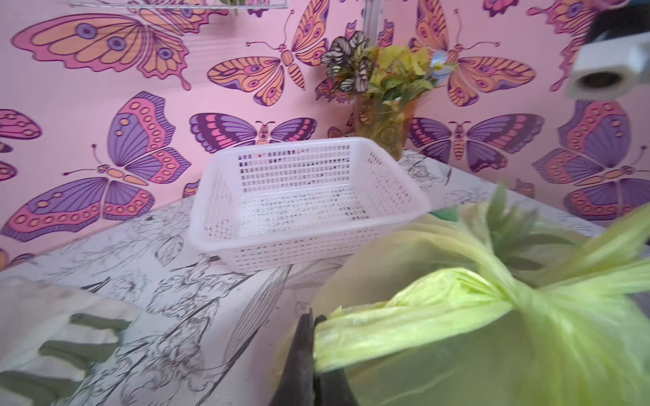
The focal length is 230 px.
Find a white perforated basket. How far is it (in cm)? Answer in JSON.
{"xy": [292, 202], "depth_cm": 51.4}
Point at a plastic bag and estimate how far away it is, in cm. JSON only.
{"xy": [459, 332], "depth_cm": 9.2}
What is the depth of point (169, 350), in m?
0.288
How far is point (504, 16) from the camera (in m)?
0.478
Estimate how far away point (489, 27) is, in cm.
50.2
